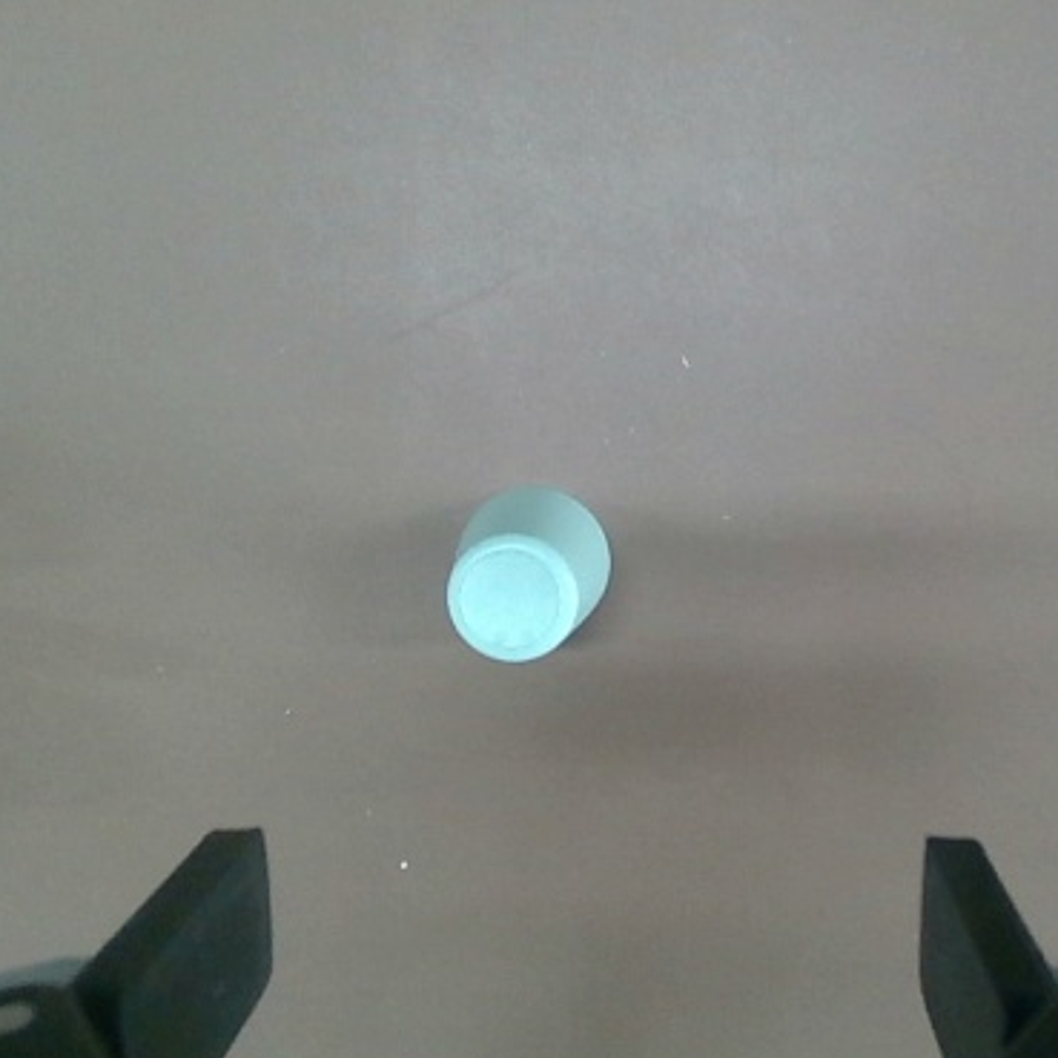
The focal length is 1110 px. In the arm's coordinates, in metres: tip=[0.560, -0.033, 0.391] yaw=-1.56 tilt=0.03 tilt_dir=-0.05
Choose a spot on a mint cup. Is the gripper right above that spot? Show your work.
Mint cup: at (526, 583)
Spot straight below the gripper: (650, 515)
Offset right in the picture ≈ -0.051 m
Offset up in the picture ≈ -0.016 m
Picture right, in the arm's axes = (cos(yaw), sin(yaw)) = (cos(-1.56), sin(-1.56)) = (0.011, -1.000)
Picture up, in the arm's axes = (-sin(yaw), cos(yaw)) = (1.000, 0.011)
Move = offset right × picture right + offset up × picture up = -0.051 × (0.011, -1.000) + (-0.016) × (1.000, 0.011) = (-0.017, 0.051) m
Target = tip + move = (0.560, -0.033) + (-0.017, 0.051) = (0.543, 0.018) m
Distance to move = √((-0.017)² + 0.051²) = 0.054 m
Lined up (within 0.02 m)? 0.054 ≥ 0.02, so no
